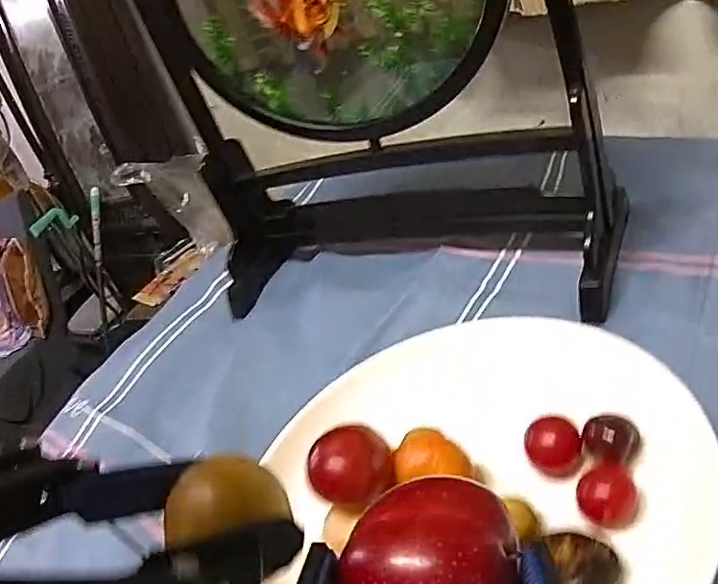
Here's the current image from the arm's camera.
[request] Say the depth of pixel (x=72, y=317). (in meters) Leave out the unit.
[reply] 2.32
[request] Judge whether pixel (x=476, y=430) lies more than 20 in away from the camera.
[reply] no
